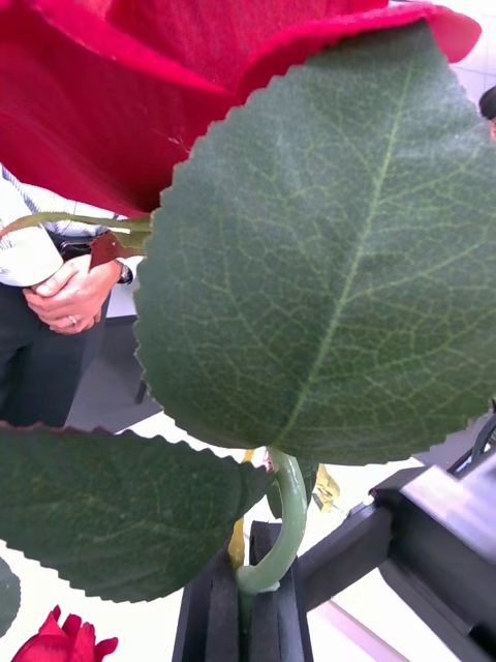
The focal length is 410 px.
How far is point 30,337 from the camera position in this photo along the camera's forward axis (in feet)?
2.268

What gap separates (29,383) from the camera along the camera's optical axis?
2.461 ft

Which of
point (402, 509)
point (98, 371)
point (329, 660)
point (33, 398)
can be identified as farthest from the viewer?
point (98, 371)

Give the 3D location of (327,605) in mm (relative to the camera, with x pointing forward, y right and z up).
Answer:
(488, 99, -334)

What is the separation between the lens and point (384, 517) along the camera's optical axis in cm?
15.5

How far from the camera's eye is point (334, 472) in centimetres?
72.8

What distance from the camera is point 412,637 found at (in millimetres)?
458

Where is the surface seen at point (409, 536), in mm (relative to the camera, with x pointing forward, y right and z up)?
(148, 60, -76)

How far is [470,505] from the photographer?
0.477ft

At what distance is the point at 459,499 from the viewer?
0.149 meters

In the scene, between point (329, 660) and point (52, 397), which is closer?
point (329, 660)

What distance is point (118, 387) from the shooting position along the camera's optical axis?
2.084m

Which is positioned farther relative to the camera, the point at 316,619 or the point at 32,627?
the point at 316,619

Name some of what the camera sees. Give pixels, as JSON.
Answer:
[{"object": "red flower", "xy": [155, 94]}]

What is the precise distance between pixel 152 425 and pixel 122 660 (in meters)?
0.356

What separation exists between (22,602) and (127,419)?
154.1 centimetres

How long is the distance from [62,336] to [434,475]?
68.9 cm

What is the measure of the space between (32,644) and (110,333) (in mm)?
2445
